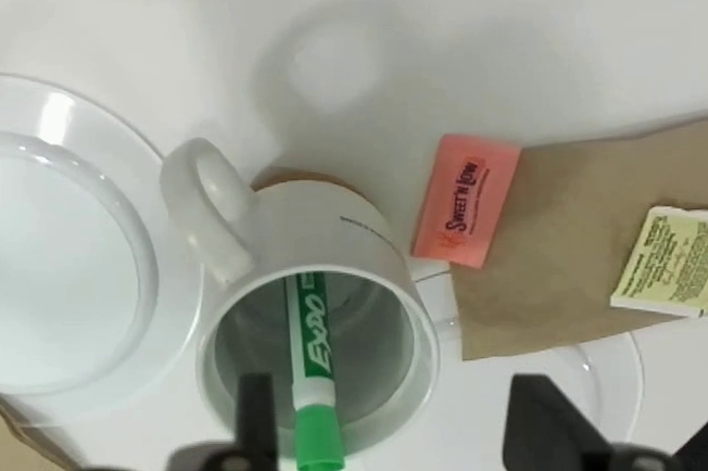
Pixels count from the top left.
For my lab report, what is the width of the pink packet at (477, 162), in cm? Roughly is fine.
roughly 4 cm

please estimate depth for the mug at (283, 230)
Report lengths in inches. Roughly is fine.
roughly 12 in

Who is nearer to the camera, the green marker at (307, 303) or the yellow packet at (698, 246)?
the green marker

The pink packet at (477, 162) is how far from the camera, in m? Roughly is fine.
roughly 0.36 m

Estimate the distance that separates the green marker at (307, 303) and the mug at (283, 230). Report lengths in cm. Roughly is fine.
roughly 4 cm

